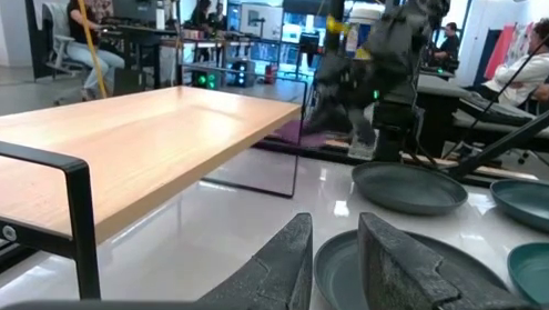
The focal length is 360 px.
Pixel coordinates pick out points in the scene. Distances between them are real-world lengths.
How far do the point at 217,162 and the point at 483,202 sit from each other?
53.5 centimetres

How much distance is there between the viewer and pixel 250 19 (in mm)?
4570

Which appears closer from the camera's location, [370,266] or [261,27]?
[370,266]

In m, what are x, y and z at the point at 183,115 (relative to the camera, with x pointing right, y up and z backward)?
(-0.096, 0.042, -0.394)

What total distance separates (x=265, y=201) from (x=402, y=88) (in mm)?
350

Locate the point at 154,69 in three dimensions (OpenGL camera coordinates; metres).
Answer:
(-1.380, 0.987, -4.335)

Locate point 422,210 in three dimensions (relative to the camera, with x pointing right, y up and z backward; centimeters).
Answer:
(22.9, -8.6, -53.7)

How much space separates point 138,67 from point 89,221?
13.972 ft

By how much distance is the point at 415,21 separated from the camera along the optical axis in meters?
0.494

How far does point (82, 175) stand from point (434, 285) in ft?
0.486

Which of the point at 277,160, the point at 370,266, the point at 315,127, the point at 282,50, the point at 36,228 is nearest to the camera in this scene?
the point at 370,266

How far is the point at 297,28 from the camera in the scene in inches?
171.86

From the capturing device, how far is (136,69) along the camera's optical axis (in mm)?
4053

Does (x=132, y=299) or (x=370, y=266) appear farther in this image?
(x=132, y=299)

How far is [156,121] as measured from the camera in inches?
14.23

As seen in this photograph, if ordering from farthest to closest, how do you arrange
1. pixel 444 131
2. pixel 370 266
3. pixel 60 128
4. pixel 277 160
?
pixel 444 131
pixel 277 160
pixel 60 128
pixel 370 266

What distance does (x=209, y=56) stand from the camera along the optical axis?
4618 millimetres

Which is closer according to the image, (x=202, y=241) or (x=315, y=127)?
(x=202, y=241)

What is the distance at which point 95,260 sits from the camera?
0.568ft

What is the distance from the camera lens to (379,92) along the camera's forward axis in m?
0.562

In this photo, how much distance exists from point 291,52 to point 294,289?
4420mm

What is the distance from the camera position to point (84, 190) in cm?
16.0

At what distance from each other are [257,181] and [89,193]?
46.6cm
